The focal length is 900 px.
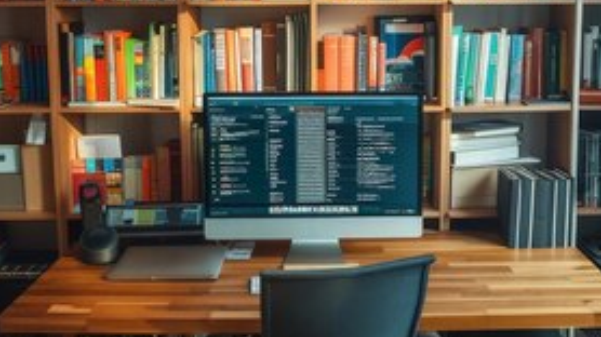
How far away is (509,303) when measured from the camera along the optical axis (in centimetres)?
235

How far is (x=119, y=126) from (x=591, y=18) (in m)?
1.77

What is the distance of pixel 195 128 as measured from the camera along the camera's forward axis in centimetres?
309

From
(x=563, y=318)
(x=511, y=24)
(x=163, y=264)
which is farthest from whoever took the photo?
(x=511, y=24)

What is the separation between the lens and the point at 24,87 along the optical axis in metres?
3.16

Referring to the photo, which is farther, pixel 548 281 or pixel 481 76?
pixel 481 76

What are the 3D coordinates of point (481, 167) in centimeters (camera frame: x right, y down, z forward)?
(62, 0, 306)

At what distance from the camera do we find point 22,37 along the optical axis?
334 cm

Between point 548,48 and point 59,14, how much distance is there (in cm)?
166

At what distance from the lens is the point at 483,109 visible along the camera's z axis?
9.76ft

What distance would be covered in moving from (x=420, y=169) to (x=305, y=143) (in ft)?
1.19

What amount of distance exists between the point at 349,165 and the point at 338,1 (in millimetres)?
589

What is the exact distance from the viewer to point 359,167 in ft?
8.99

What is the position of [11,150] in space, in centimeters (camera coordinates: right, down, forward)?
(-99, -6, 314)

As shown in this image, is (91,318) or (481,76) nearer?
(91,318)

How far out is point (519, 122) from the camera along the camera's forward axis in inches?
131

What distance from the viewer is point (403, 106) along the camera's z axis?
271cm

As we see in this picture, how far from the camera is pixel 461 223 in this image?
3.24 meters

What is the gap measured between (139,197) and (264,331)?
131cm

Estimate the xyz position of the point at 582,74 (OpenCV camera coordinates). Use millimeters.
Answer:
(971, -323, 3054)

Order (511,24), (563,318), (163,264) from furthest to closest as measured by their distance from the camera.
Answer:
1. (511,24)
2. (163,264)
3. (563,318)

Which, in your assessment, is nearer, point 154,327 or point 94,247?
point 154,327

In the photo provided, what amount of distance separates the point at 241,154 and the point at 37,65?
0.87 meters
